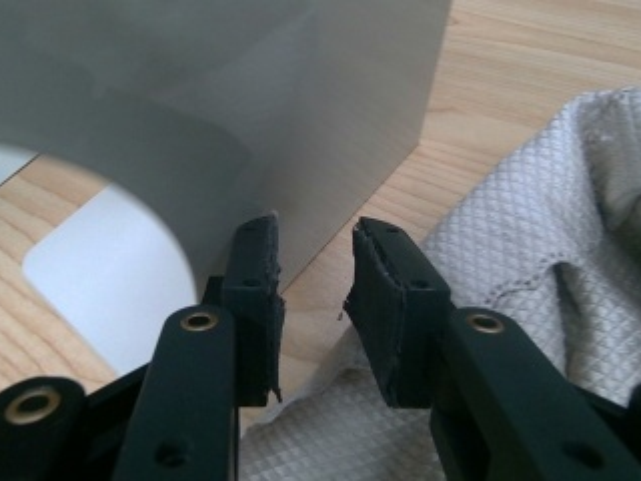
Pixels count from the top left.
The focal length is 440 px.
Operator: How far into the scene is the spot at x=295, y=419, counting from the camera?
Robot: Roughly 11.8 centimetres
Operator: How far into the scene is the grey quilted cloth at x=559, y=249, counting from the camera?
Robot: Roughly 10.8 centimetres
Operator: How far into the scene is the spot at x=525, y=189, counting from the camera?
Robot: Roughly 11.3 centimetres
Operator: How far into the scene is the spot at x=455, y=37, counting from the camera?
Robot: Roughly 21.7 centimetres
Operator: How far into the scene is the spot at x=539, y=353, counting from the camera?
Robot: Roughly 6.7 centimetres
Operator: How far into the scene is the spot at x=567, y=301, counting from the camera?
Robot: Roughly 11.8 centimetres
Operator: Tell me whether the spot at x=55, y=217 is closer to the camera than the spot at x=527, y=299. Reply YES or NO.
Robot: NO
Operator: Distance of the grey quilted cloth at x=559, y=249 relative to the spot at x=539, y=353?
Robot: Roughly 5.0 centimetres
